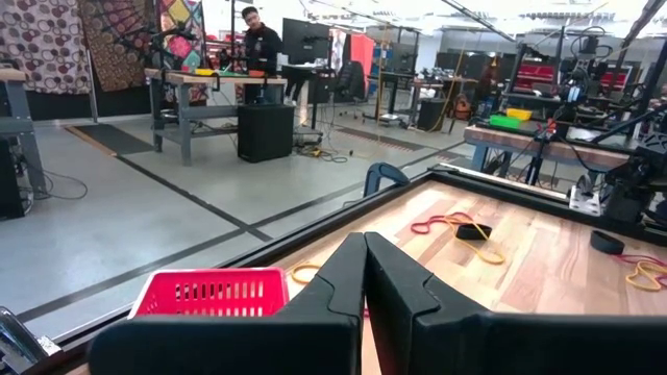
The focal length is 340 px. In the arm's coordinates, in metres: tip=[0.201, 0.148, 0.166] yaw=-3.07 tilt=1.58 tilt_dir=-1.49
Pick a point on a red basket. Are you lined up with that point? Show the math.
Red basket: pixel (227, 292)
Where the gripper would land, going straight down: below the image
Error right in the image ~ -0.096 m
Error up in the image ~ 0.149 m
Image right, in the arm's axes = (cos(yaw), sin(yaw)) = (cos(-3.07), sin(-3.07)) = (-0.997, -0.072)
Image up, in the arm's axes = (-sin(yaw), cos(yaw)) = (0.072, -0.997)
Move = error right * image right + error up * image up = -0.096 * (-0.997, -0.072) + 0.149 * (0.072, -0.997) = (0.106, -0.142) m
New position = tip + move = (0.201, 0.148) + (0.106, -0.142) = (0.307, 0.006) m
Distance to move = sqrt(0.106**2 + (-0.142)**2) = 0.177 m
Lined up (within 0.02 m)? 0.177 >= 0.02, so no
